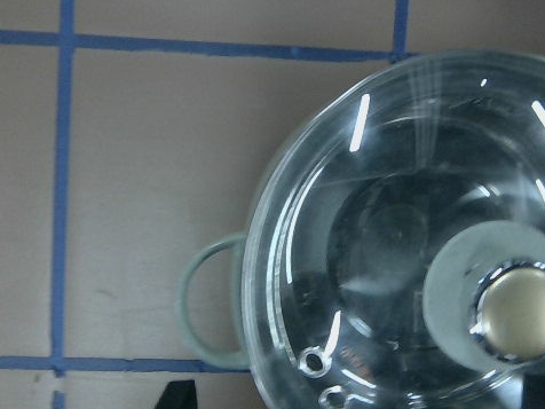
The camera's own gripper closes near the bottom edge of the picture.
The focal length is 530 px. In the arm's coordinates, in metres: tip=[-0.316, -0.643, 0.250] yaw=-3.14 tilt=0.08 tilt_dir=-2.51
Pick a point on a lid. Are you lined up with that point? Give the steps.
Lid: pixel (429, 203)
Spot straight below the gripper: (309, 255)
Gap right in the picture ≈ 0.080 m
Gap up in the picture ≈ 0.043 m
Picture right, in the arm's axes = (cos(yaw), sin(yaw)) = (cos(-3.14), sin(-3.14)) = (-1.000, -0.002)
Picture up, in the arm's axes = (-sin(yaw), cos(yaw)) = (0.002, -1.000)
Move = gap right × picture right + gap up × picture up = 0.080 × (-1.000, -0.002) + 0.043 × (0.002, -1.000) = (-0.080, -0.043) m
New position = tip + move = (-0.316, -0.643) + (-0.080, -0.043) = (-0.396, -0.686) m
Length of the move = √((-0.080)² + (-0.043)²) = 0.091 m
Lined up (within 0.02 m)? 0.091 ≥ 0.02, so no
